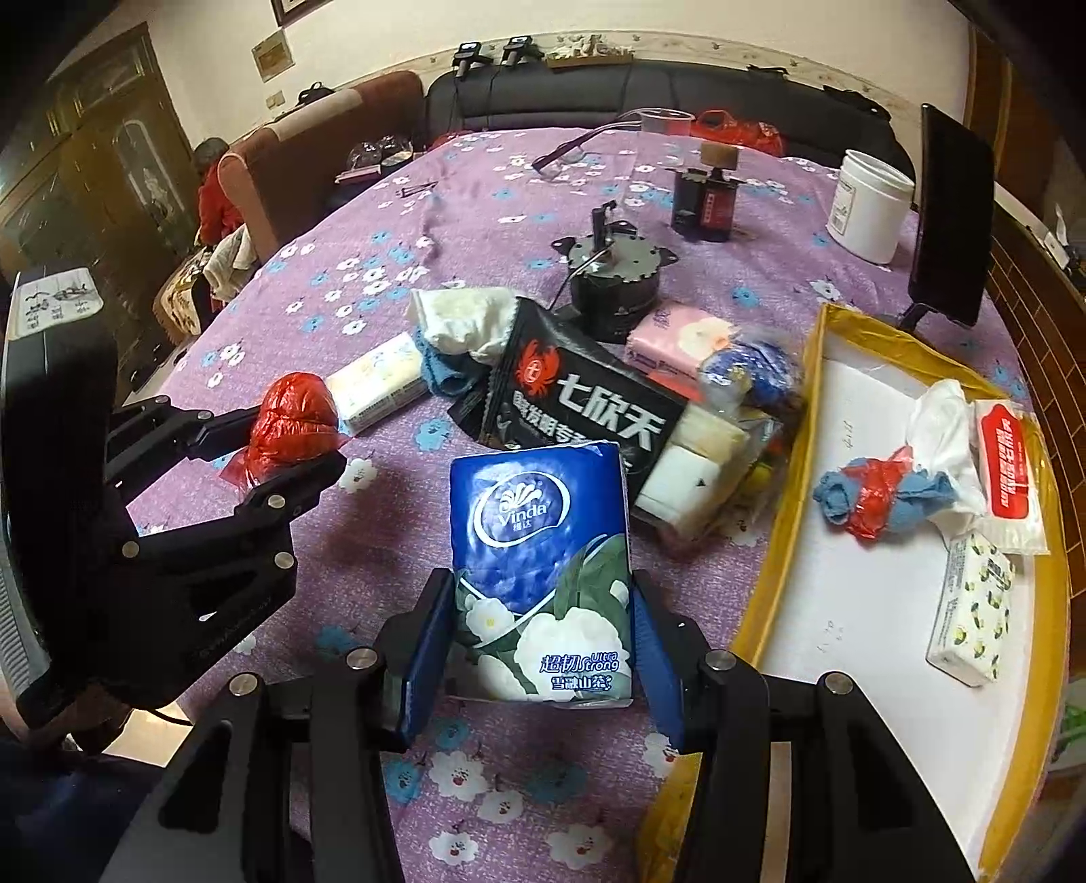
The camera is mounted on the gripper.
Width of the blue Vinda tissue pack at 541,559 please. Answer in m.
A grasp on the blue Vinda tissue pack at 541,559 requires a jaw opening of about 0.05 m.

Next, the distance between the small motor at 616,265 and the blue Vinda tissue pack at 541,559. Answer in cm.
The direct distance between the small motor at 616,265 and the blue Vinda tissue pack at 541,559 works out to 19 cm.

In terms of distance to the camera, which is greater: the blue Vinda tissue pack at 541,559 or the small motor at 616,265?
For the blue Vinda tissue pack at 541,559 versus the small motor at 616,265, the deeper object is the small motor.

